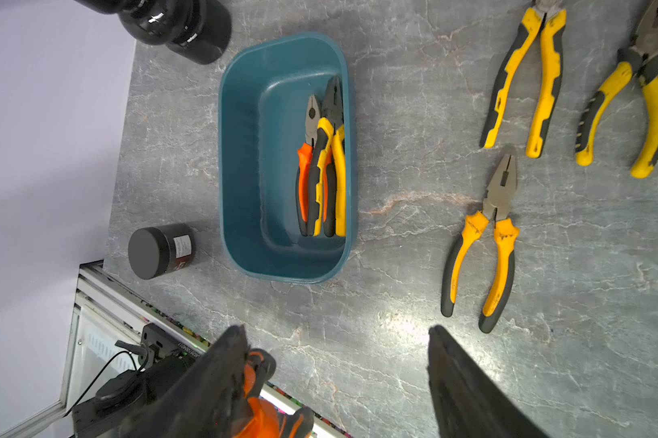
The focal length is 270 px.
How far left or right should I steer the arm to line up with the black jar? 24 cm to the left
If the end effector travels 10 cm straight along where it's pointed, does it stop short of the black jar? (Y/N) Y
